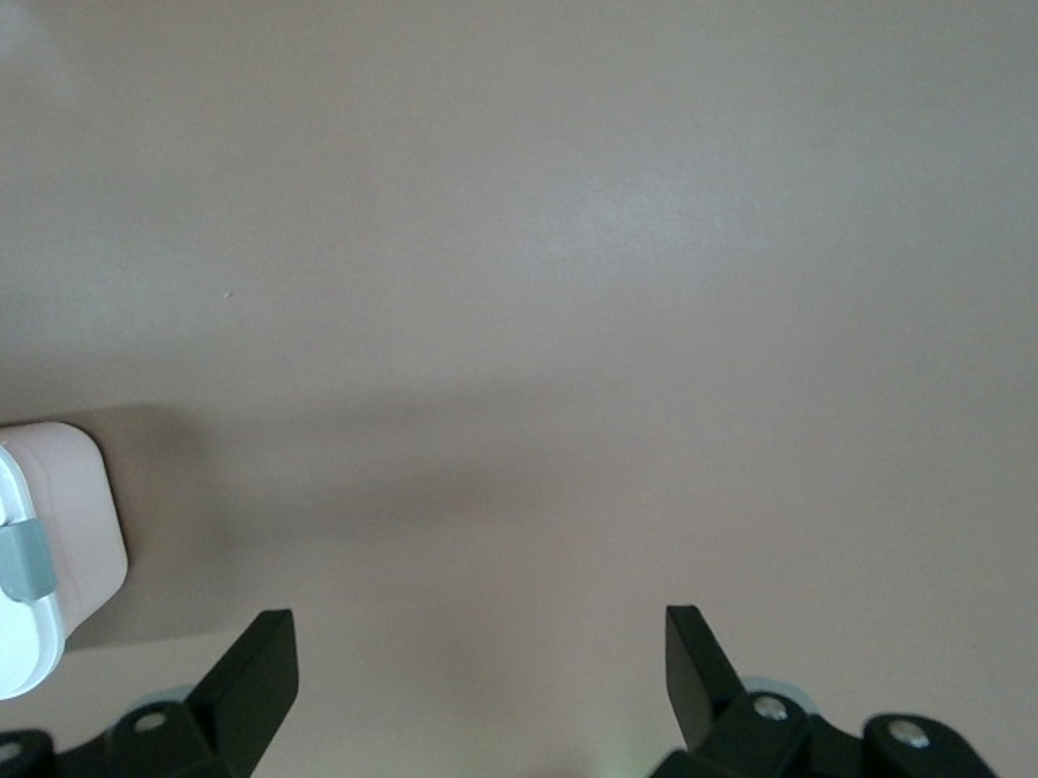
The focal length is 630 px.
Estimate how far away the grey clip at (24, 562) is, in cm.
51.7
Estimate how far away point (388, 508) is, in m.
0.654
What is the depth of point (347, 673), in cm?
68.5
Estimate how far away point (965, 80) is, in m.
0.575
